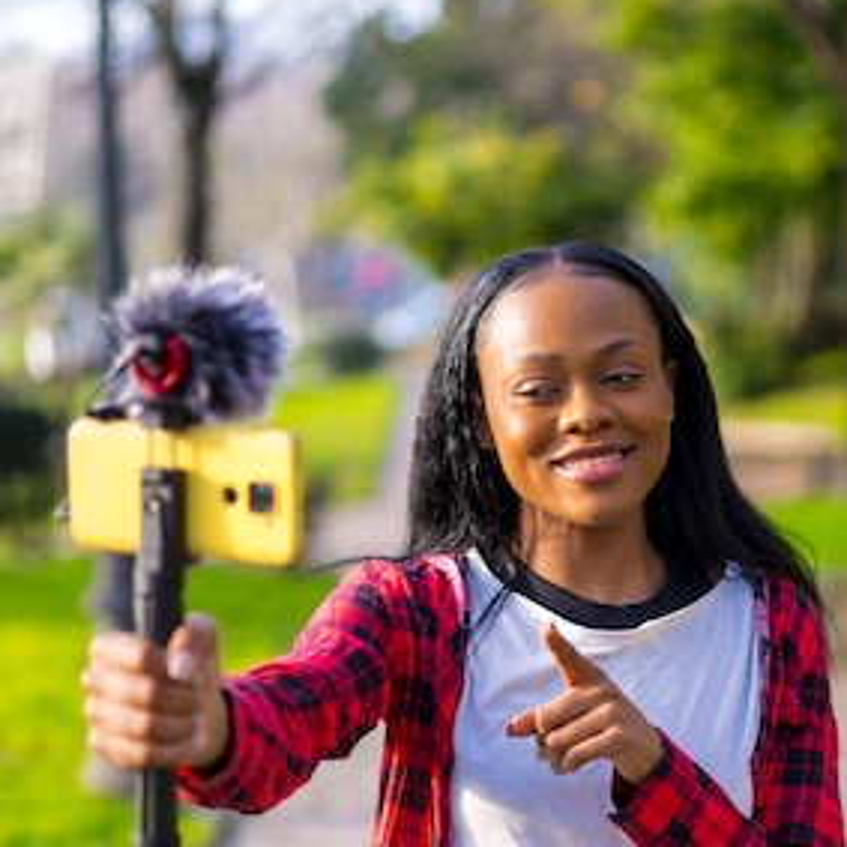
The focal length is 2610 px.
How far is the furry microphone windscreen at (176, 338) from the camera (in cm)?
233.8
